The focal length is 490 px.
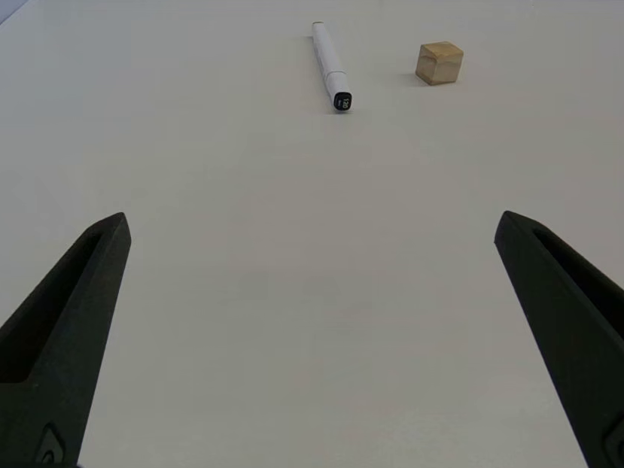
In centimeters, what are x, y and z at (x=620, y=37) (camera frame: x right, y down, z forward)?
(30.3, -19.3, 49.9)

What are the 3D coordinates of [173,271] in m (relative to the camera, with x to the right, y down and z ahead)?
(-0.069, 0.019, 0.237)

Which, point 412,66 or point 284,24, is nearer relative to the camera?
point 412,66

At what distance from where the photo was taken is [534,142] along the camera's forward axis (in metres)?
0.343

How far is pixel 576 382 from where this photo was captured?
0.090 meters

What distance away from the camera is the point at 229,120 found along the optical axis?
35.1 centimetres

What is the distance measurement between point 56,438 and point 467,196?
0.262m

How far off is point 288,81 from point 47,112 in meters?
0.188

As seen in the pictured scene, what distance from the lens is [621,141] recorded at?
34.9cm

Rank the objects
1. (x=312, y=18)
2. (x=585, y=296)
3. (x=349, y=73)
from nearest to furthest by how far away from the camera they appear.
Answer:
(x=585, y=296) < (x=349, y=73) < (x=312, y=18)

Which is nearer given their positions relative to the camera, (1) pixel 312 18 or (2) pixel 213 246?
(2) pixel 213 246

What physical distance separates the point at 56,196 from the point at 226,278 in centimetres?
12.6

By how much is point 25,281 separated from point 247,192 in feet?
0.416

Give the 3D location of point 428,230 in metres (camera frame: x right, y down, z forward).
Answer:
(0.063, -0.002, 0.268)

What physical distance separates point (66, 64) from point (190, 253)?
11.00 inches

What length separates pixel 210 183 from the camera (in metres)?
0.293

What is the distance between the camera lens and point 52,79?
1.291ft

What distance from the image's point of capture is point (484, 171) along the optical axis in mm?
313

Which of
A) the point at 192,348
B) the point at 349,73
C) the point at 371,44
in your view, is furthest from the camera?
the point at 371,44

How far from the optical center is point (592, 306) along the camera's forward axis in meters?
0.088

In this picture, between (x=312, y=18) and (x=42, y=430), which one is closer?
(x=42, y=430)

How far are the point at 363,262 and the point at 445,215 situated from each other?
0.064m

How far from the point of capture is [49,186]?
0.937ft
